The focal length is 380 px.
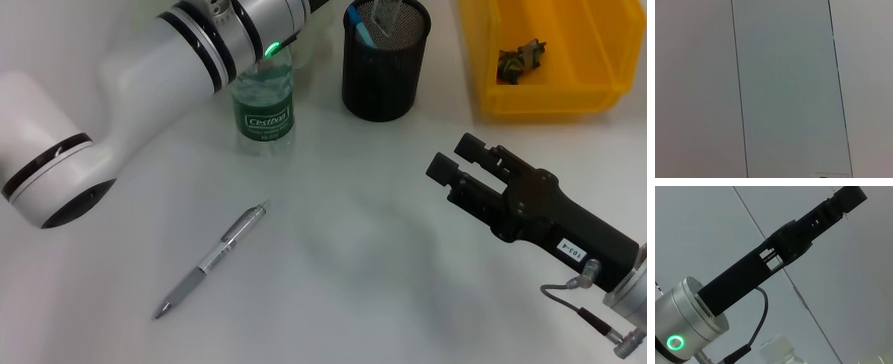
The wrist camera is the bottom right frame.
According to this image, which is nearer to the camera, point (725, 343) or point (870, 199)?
point (870, 199)

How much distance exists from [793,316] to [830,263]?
14.1 centimetres

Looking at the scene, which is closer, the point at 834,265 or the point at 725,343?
the point at 834,265

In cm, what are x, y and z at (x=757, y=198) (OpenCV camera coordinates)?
(-2.9, -13.2, 64.8)

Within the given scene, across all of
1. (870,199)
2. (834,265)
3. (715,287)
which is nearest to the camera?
(715,287)

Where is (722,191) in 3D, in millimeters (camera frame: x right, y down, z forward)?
(-95, -155, 693)

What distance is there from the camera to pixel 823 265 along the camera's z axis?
24.13 inches

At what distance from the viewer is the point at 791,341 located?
717 mm

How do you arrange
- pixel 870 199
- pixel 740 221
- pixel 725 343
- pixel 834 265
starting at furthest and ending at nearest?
pixel 725 343 → pixel 740 221 → pixel 834 265 → pixel 870 199

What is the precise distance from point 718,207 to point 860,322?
1.092ft

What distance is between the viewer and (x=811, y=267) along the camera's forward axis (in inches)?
24.75

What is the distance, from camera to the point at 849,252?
1.891ft

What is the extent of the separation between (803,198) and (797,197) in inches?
0.45

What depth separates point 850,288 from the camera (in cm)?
59.6

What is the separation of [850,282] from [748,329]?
27.9 cm

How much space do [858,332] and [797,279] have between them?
0.13 m

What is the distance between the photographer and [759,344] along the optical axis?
781mm

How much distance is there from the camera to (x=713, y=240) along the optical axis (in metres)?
0.76

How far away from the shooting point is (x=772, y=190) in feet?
2.04

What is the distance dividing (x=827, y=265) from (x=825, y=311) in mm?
83

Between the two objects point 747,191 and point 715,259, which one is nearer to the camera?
point 747,191

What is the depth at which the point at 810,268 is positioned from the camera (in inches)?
24.82

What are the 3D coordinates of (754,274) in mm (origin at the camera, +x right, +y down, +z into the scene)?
(-15, -1, 297)
